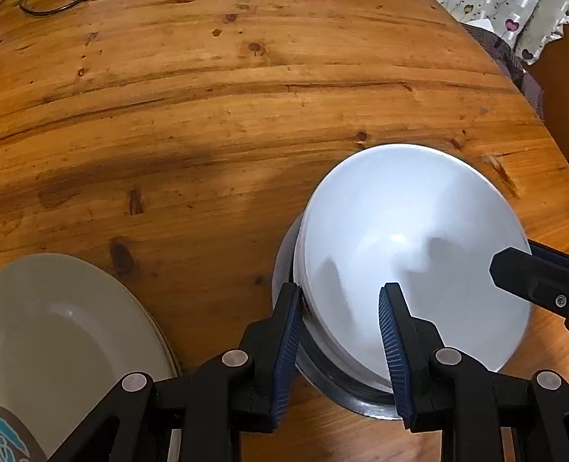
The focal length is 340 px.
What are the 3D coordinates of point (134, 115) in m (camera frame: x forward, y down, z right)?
(0.238, -0.088, -0.122)

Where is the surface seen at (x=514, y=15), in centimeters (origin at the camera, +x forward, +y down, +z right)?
(62.4, -59.8, 61.4)

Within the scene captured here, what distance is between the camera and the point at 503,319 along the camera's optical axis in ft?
0.425

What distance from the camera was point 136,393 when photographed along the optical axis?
0.230 ft

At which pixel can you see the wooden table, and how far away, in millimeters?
(208, 103), 250 millimeters

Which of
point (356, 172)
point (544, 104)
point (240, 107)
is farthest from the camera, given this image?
point (544, 104)

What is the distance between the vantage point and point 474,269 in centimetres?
15.4

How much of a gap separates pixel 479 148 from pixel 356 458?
275 mm

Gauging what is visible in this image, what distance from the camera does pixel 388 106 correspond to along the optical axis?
0.897 feet

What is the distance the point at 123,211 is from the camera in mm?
205

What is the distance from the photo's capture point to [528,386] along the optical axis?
6.1 cm

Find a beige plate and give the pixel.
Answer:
(60, 350)

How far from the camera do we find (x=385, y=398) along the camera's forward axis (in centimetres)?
13.5

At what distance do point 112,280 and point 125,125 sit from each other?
13.7 centimetres

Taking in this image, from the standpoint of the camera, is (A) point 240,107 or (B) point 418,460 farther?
(A) point 240,107

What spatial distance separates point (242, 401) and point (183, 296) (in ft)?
0.407

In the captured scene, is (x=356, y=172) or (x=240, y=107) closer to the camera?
(x=356, y=172)

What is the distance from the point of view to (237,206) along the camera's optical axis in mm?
215

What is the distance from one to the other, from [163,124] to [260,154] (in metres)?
0.081

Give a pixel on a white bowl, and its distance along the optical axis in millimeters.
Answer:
[411, 262], 168 millimeters
